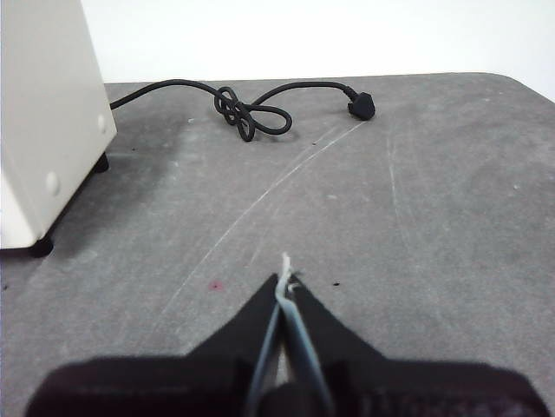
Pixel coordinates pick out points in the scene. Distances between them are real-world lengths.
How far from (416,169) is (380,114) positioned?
0.165 metres

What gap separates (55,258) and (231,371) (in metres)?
0.316

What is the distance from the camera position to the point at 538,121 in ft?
1.718

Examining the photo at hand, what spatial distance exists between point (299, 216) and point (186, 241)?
103 millimetres

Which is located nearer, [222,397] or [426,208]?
[222,397]

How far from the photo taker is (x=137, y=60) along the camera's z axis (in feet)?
2.261

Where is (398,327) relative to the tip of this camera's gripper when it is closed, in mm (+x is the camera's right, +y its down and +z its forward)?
(74, 52, 120)

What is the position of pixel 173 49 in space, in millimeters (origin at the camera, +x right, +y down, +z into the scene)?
(-191, -273, 678)

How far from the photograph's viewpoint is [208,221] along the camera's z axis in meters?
0.354

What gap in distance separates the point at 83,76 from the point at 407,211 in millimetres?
324

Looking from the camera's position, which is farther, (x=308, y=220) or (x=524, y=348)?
(x=308, y=220)

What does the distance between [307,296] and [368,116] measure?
467mm

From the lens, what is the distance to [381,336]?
248 millimetres

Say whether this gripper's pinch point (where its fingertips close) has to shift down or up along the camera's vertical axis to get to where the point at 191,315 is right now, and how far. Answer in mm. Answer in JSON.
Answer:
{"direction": "down", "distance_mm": 48}

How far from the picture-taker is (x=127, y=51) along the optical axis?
2.234 ft

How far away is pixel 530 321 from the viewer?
10.03 inches

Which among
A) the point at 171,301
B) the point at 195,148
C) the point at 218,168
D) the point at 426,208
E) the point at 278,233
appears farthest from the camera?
the point at 195,148

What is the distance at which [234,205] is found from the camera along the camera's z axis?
1.229 ft

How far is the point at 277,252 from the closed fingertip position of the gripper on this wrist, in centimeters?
18.4

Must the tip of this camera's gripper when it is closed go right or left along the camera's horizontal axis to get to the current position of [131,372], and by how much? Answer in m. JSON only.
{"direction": "left", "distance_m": 0.021}

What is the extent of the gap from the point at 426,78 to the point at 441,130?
23.0 centimetres

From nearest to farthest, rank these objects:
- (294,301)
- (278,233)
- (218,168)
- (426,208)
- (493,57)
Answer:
1. (294,301)
2. (278,233)
3. (426,208)
4. (218,168)
5. (493,57)

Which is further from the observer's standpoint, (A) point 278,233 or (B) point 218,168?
(B) point 218,168

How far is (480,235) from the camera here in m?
0.327

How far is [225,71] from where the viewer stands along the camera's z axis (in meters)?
0.701

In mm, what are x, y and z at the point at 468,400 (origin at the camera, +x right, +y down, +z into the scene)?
(24, 26, 52)

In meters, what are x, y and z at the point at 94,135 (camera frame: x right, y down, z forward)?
(-0.186, -0.071, 0.386)
